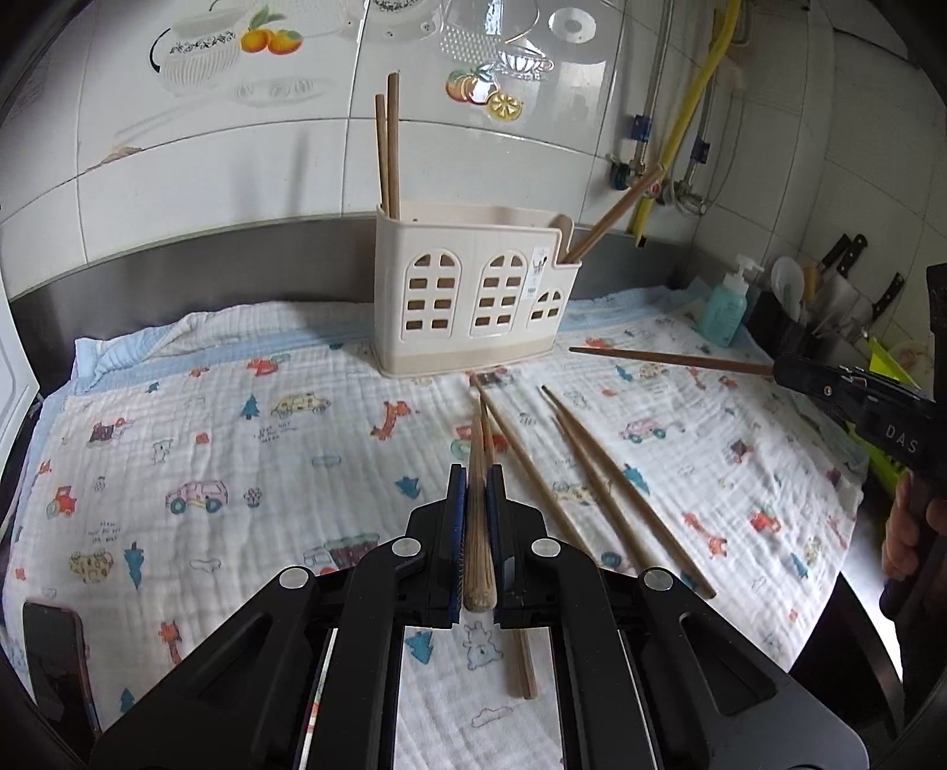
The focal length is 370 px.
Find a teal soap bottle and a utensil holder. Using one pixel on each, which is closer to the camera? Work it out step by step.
Teal soap bottle: at (718, 324), depth ~ 50.8 cm
Utensil holder: at (472, 284), depth ~ 29.0 cm
Comparison: 29.0 < 50.8
Answer: utensil holder
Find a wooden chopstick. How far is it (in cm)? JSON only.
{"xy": [593, 445], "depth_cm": 28.6}
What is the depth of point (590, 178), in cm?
44.6
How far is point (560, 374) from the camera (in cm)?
36.8
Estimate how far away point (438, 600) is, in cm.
6.6
